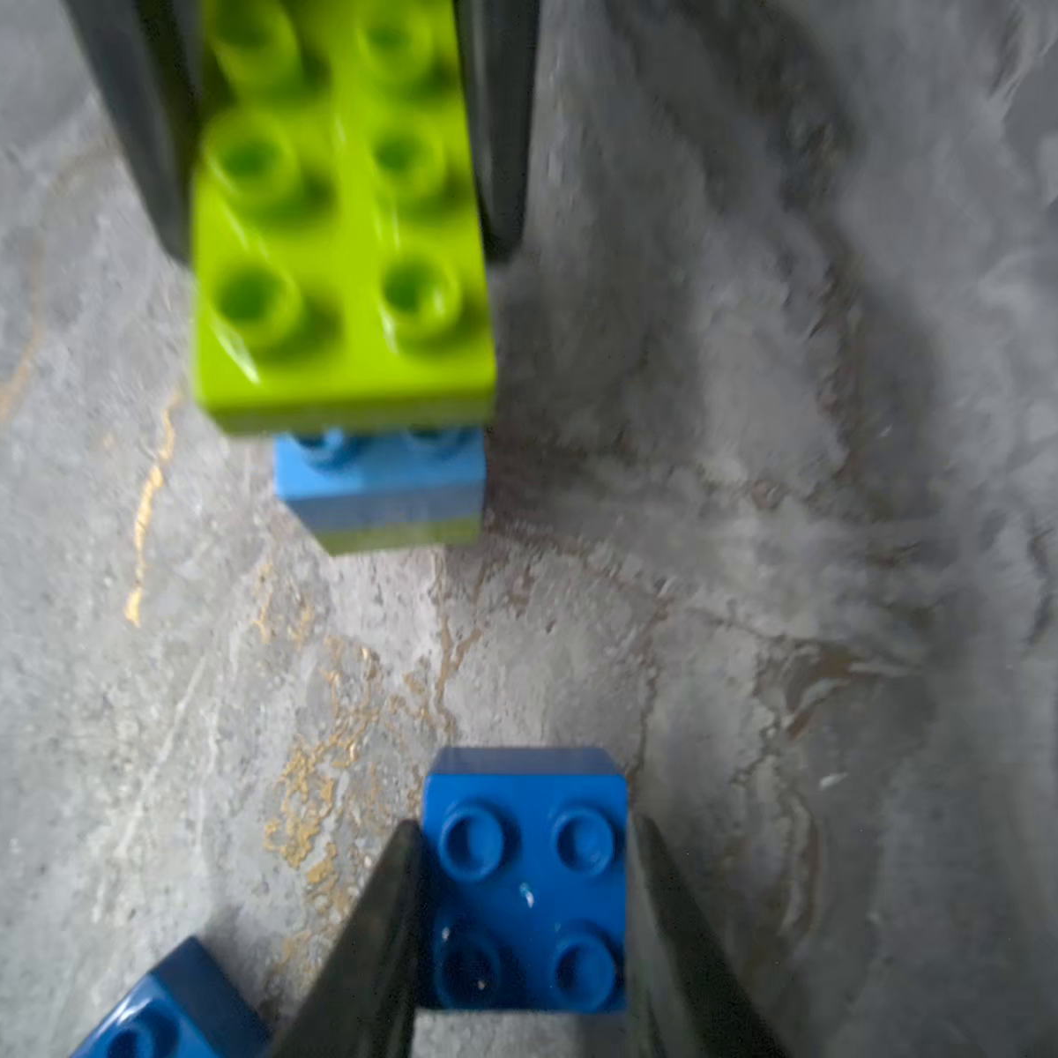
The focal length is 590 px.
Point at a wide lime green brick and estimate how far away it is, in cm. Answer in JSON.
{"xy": [339, 248], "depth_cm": 7.3}
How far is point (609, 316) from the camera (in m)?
0.190
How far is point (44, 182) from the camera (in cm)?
18.0
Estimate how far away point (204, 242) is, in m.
0.071
